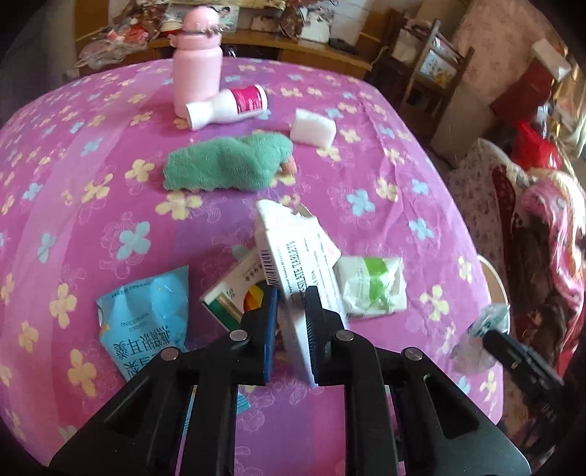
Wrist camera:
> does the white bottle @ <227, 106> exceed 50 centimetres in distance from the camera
No
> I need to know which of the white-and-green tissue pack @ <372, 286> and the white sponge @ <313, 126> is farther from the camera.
The white sponge
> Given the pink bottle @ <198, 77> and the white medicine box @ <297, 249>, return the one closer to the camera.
The white medicine box
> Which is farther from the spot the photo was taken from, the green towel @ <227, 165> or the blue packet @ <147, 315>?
The green towel
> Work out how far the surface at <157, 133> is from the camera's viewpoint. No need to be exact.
25 centimetres
